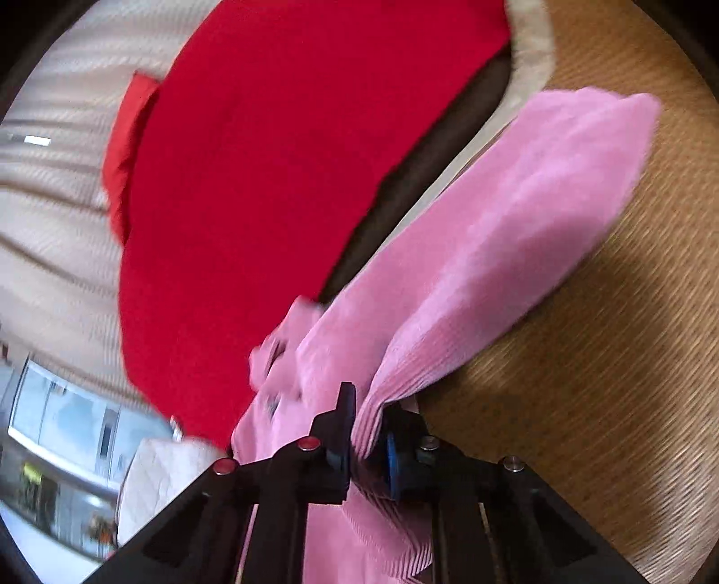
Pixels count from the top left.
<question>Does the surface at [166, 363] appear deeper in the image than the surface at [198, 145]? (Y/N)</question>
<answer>Y</answer>
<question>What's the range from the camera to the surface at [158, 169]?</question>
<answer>34.6 centimetres</answer>
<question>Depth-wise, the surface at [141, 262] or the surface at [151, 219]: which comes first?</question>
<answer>the surface at [151, 219]</answer>
